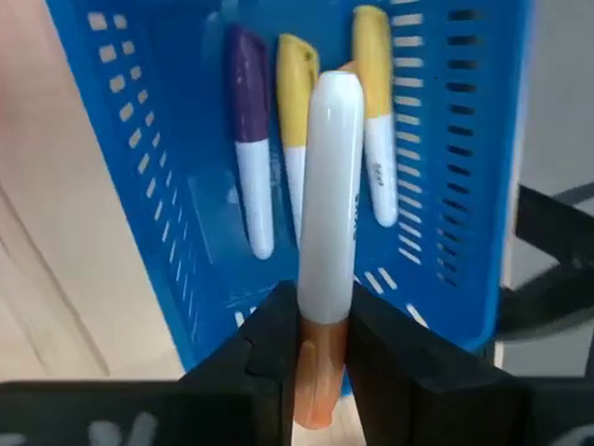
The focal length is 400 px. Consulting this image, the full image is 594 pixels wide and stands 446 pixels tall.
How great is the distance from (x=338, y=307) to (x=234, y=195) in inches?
3.46

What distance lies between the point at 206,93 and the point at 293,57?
0.033 meters

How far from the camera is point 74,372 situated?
0.169 metres

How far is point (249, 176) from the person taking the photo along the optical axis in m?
0.149

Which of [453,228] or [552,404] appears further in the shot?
[453,228]

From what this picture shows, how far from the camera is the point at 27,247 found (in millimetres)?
144

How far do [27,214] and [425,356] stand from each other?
14.0 centimetres

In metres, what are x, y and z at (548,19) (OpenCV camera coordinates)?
(0.699, -0.567, 1.142)

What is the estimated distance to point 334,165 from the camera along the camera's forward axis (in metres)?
0.077

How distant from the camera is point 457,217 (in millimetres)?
147

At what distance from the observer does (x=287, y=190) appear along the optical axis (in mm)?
167

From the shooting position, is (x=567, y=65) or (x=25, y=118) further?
(x=567, y=65)

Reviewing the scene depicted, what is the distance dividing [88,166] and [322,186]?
100mm

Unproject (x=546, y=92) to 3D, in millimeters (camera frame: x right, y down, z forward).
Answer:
(752, -395, 1240)

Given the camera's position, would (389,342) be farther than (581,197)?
No

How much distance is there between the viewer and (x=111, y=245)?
0.153 metres

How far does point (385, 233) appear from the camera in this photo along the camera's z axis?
0.610 feet

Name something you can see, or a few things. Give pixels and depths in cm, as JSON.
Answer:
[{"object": "white-bodied marker", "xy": [329, 197], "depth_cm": 7.8}, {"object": "blue basket", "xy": [464, 161], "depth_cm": 13.5}]
